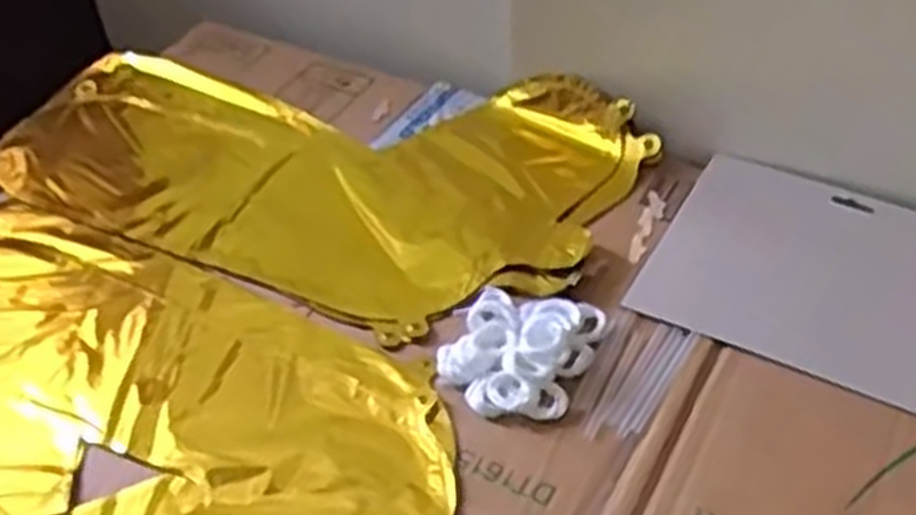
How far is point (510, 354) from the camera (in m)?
0.559
